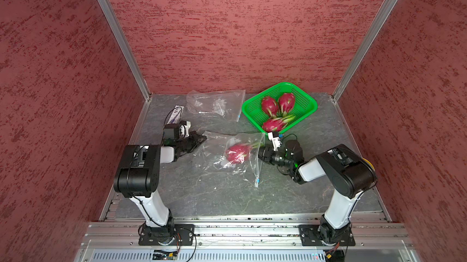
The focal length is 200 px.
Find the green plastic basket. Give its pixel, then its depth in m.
(305, 104), 1.130 m
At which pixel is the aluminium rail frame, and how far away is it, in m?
(227, 231), 0.772 m
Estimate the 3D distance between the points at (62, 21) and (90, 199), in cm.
65.7
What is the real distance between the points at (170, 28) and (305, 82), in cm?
80.1
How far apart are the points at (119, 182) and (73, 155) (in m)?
0.354
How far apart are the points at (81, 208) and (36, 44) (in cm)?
58.2
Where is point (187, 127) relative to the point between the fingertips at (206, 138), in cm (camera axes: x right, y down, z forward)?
-8.4, -5.6, -4.0
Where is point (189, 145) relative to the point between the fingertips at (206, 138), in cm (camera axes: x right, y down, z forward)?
-5.9, 1.9, -10.2
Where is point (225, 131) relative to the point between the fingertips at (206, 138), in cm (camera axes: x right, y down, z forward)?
9.2, -2.4, 9.3
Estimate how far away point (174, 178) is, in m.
0.901
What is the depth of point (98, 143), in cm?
82.8
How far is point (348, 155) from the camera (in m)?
0.551
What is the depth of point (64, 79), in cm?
65.2
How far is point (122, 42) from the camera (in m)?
0.966
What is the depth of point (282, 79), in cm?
116.3
